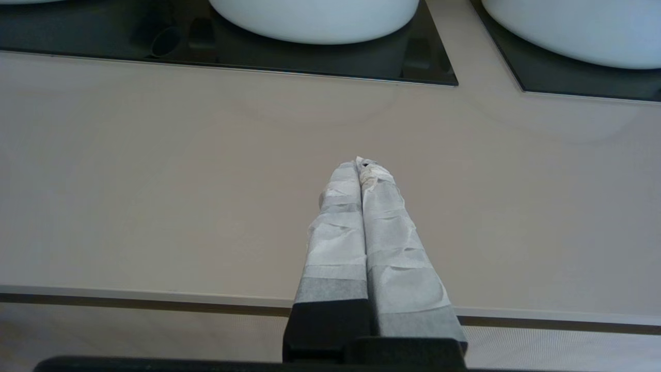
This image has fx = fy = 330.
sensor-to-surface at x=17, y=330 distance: 231 millimeters
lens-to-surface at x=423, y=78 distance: 401 millimeters
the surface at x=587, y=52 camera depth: 424 millimeters
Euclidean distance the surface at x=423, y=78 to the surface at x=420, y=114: 68 millimeters
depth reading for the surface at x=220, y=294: 229 millimeters
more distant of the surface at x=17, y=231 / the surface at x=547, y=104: The surface at x=547, y=104
